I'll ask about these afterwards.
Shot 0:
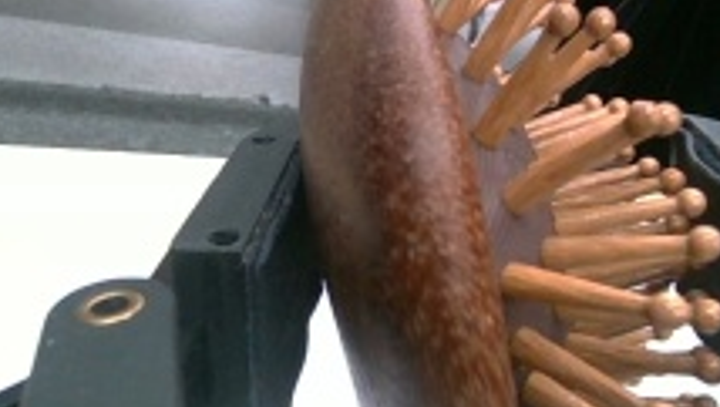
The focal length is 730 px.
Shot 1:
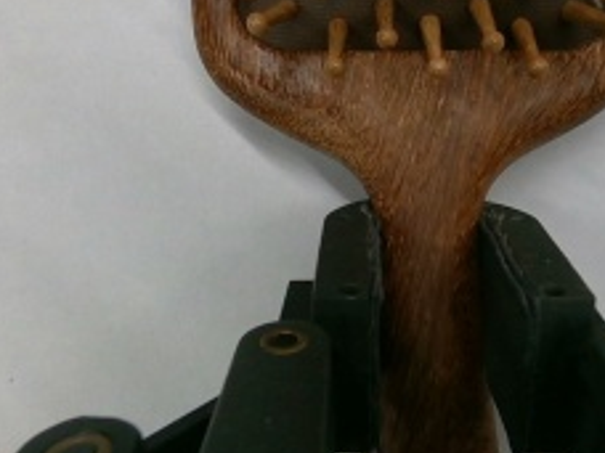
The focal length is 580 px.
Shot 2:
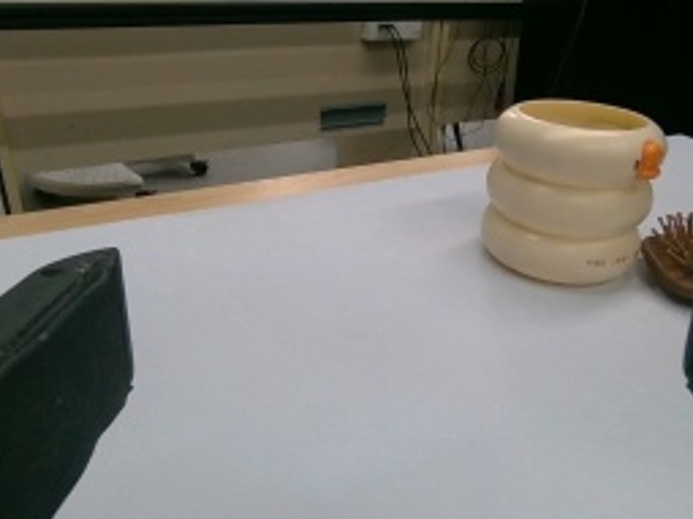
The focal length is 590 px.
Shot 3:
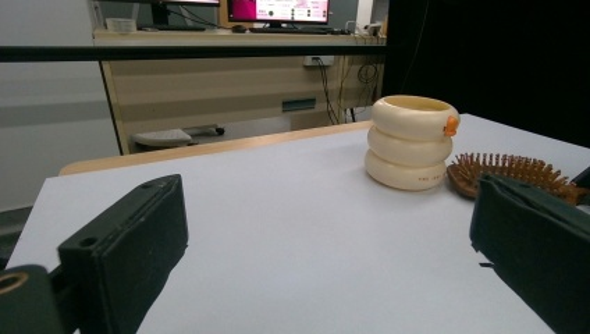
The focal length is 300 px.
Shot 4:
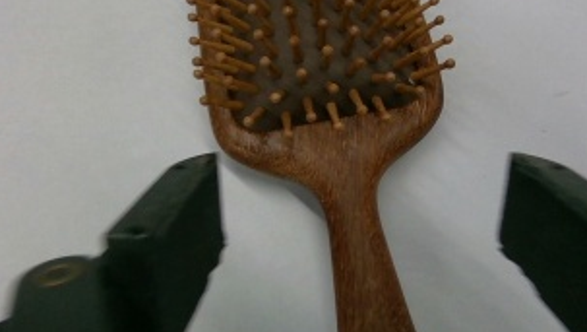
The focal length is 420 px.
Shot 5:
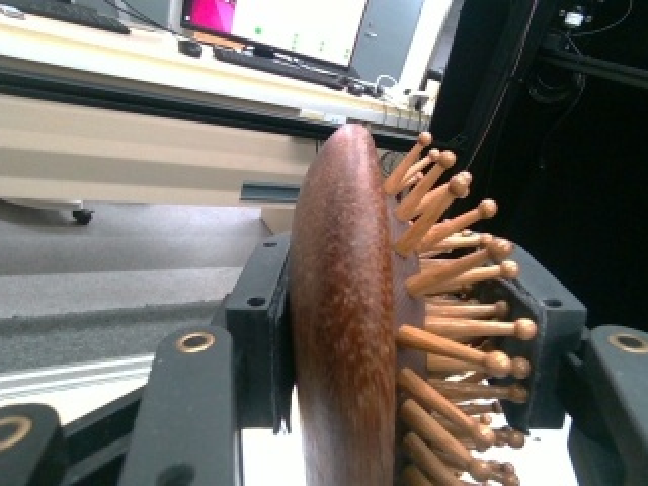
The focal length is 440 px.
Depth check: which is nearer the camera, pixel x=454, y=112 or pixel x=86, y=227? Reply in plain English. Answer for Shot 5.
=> Comparing pixel x=454, y=112 with pixel x=86, y=227, the nearer to the camera is pixel x=454, y=112.
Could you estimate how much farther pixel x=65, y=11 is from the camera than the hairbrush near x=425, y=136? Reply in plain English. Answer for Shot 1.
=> The range offset of pixel x=65, y=11 beyond the hairbrush near x=425, y=136 is 4 cm.
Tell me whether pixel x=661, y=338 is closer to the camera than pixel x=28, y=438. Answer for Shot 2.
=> No.
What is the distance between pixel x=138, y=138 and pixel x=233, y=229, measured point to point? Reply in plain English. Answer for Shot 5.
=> The vector from pixel x=138, y=138 to pixel x=233, y=229 has a length of 81 cm.
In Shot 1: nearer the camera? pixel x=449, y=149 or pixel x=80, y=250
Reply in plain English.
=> Of pixel x=449, y=149 and pixel x=80, y=250, the shallower in depth is pixel x=449, y=149.
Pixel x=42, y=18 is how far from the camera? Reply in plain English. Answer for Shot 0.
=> The scene depth at pixel x=42, y=18 is 148 cm.
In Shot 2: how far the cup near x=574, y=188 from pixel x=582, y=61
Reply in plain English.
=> In the real scene, the cup near x=574, y=188 and pixel x=582, y=61 are separated by 132 cm, point to point.
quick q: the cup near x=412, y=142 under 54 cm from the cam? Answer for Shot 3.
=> Yes.
